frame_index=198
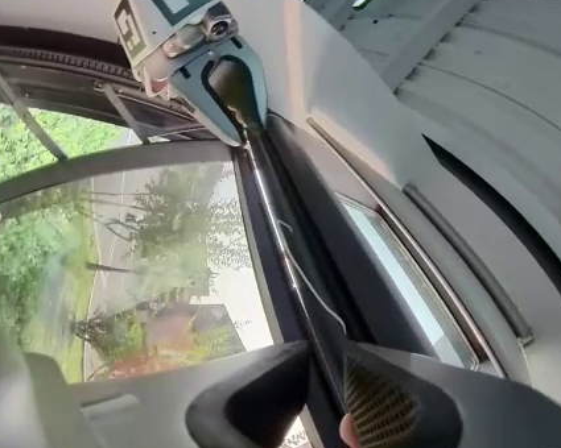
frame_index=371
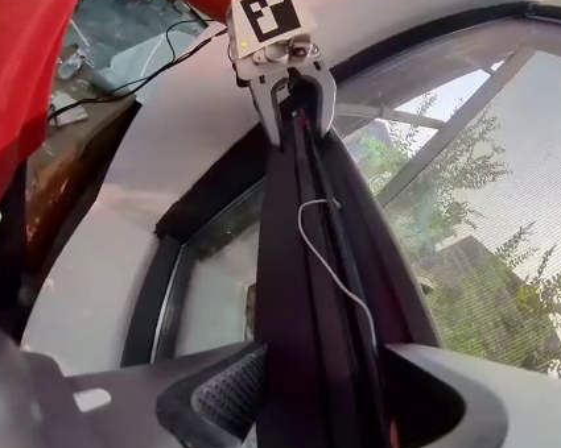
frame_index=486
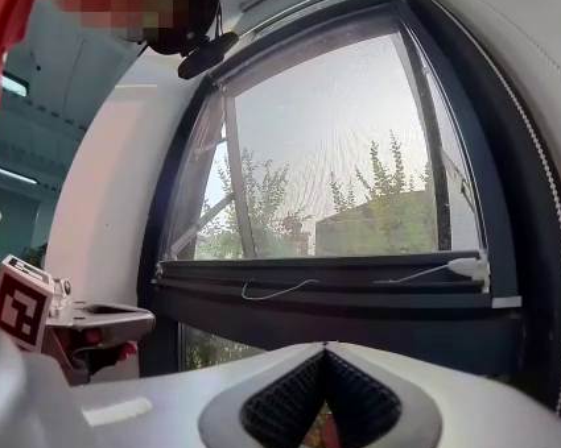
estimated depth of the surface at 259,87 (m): 0.724
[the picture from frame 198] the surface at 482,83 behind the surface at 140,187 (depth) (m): 0.410
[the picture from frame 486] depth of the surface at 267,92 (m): 0.702
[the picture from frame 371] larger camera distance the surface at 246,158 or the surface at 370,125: surface at 246,158
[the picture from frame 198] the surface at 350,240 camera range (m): 0.179
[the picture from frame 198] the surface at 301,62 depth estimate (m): 0.387
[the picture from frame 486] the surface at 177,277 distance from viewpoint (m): 0.439
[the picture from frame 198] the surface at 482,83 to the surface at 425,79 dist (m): 0.463
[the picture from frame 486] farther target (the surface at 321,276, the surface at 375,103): surface at 375,103
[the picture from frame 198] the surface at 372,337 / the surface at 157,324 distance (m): 0.207
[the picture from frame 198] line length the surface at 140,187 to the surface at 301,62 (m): 0.408
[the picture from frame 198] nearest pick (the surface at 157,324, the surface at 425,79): surface at 157,324
